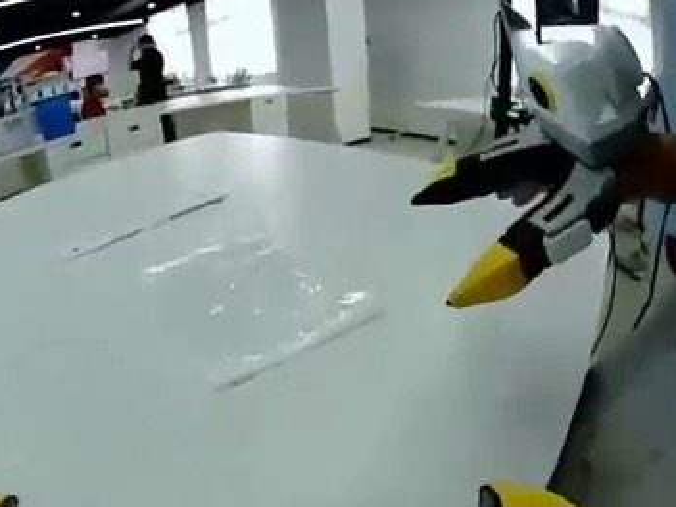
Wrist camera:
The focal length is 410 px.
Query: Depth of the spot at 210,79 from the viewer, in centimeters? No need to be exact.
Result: 564 centimeters
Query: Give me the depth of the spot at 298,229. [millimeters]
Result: 538 millimeters
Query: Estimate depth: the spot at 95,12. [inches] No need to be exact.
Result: 200 inches
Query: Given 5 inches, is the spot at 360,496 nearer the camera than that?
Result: no
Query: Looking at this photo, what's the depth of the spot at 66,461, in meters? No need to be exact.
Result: 0.20 meters
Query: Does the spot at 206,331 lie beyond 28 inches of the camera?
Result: no
